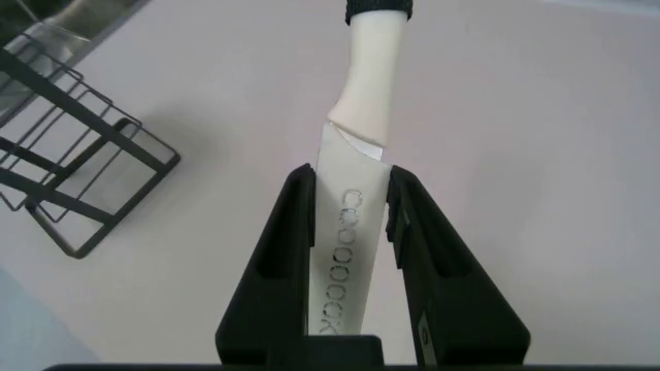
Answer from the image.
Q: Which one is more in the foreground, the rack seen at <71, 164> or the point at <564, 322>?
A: the point at <564, 322>
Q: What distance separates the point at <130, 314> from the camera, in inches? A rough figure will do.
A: 13 inches
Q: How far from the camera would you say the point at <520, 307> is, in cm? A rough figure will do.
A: 29 centimetres
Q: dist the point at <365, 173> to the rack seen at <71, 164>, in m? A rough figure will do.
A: 0.46 metres
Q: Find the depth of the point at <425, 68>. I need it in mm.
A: 420 millimetres
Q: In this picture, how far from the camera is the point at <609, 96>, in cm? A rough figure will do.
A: 37 centimetres
